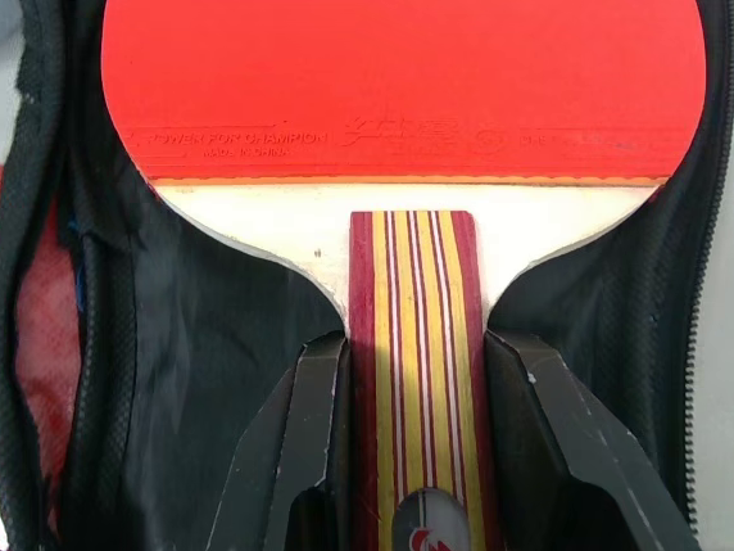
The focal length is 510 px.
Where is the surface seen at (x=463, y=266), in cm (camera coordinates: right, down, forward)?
(1.8, -0.2, 9.6)

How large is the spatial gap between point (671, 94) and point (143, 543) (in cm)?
15.1

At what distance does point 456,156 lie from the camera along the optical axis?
108mm

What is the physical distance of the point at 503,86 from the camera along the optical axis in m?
0.11

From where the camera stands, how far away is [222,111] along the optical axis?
0.11m

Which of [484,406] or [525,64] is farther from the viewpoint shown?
[525,64]

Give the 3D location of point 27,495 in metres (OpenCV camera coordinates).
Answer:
(-0.066, 0.043, 0.094)

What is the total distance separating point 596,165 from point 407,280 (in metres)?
0.05

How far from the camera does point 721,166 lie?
0.13 m

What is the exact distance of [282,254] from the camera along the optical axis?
0.10m

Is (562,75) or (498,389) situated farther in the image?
(562,75)

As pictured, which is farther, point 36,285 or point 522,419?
point 36,285

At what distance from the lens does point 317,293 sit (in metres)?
0.12

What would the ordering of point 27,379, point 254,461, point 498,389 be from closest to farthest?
point 254,461 → point 498,389 → point 27,379

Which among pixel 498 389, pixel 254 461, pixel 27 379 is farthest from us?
pixel 27 379

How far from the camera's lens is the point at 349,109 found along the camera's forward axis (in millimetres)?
110

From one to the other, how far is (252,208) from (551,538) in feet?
0.25

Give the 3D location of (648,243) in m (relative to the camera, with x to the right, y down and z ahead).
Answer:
(0.068, -0.008, 0.125)

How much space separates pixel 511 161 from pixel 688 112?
0.140 feet

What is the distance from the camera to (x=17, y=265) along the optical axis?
11.1 cm

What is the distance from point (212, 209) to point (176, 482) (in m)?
0.06

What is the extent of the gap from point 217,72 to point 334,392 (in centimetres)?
7.7

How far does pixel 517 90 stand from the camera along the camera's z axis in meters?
0.11
